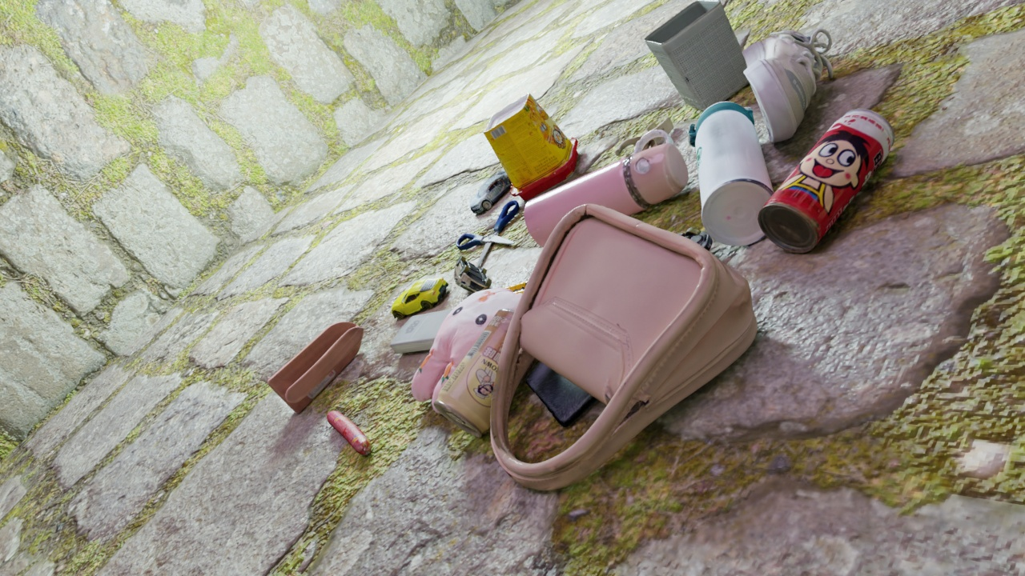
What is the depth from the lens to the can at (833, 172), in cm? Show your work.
Edge pixels: (880, 115), (774, 244)
Real size parallel to the image plane ≈ 14.2 cm
Apparent size = √((880 − 774)² + (244 − 115)²) = 167 px
Focal length ≈ 730 px
Distance from the camera = focal length × real size ÷ apparent size = 730 × 14.2 ÷ 167 = 62.1 cm
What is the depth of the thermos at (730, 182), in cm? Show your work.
Edge pixels: (721, 101), (743, 246)
Real size parallel to the image plane ≈ 14.8 cm
Apparent size = √((743 − 721)² + (246 − 101)²) = 147 px
Distance from the camera = focal length × real size ÷ apparent size = 730 × 14.8 ÷ 147 = 73.5 cm
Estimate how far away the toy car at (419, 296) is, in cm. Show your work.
Edge pixels: (391, 306), (448, 285)
Real size parallel to the image plane ≈ 8.6 cm
Apparent size = √((448 − 391)² + (306 − 285)²) = 61 px
Distance from the camera = focal length × real size ÷ apparent size = 730 × 8.6 ÷ 61 = 102.9 cm
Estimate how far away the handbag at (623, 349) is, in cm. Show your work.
Edge pixels: (659, 228), (542, 491)
Real size parallel to the image plane ≈ 23.6 cm
Apparent size = √((659 − 542)² + (491 − 228)²) = 288 px
Distance from the camera = focal length × real size ÷ apparent size = 730 × 23.6 ÷ 288 = 59.8 cm
